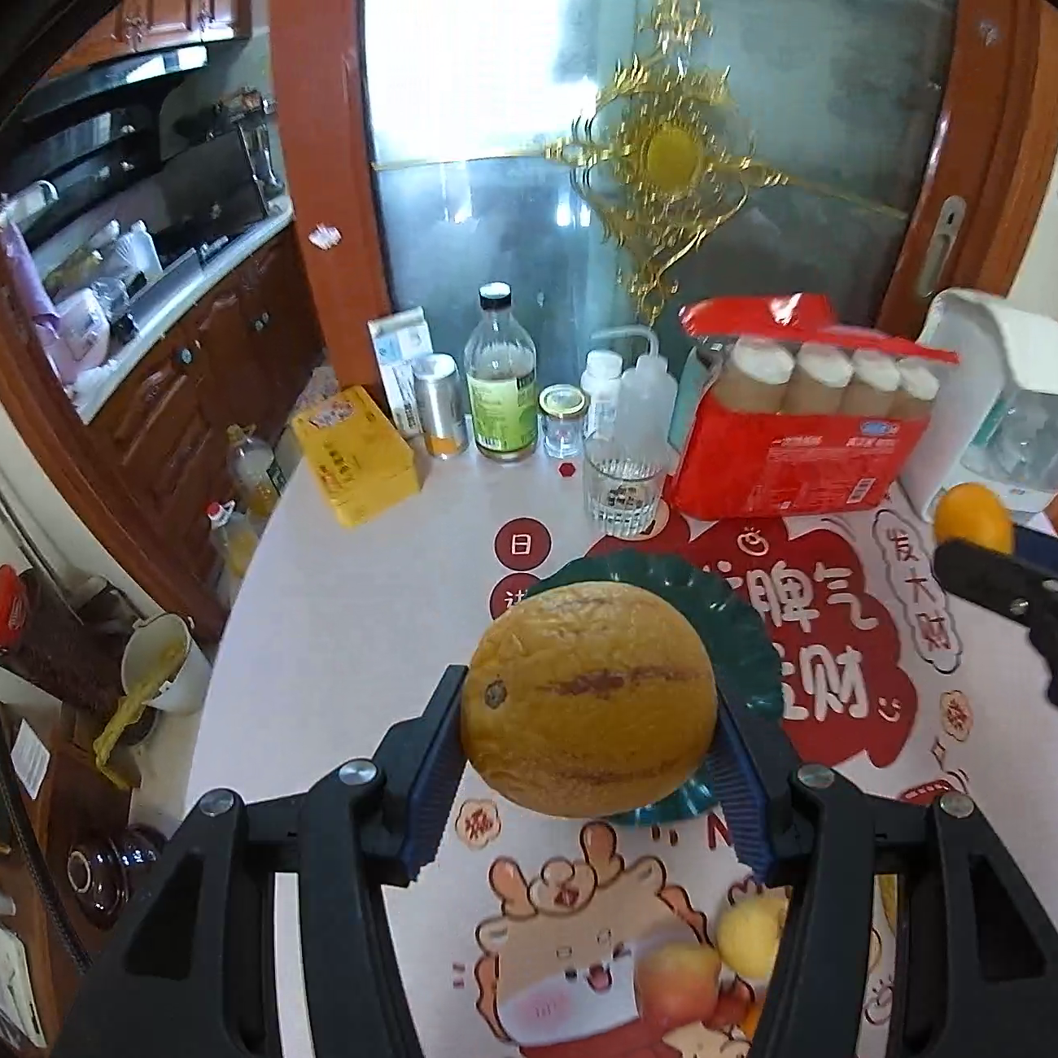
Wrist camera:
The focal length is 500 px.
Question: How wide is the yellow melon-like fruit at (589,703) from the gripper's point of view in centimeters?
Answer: The width across the yellow melon-like fruit at (589,703) works out to 4.9 centimetres.

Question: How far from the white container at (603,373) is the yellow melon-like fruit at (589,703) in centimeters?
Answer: A straight line from the yellow melon-like fruit at (589,703) to the white container at (603,373) would be 48.6 centimetres long.

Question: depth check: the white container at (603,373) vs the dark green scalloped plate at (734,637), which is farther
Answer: Comparing the white container at (603,373) with the dark green scalloped plate at (734,637), the object at greater depth is the white container.

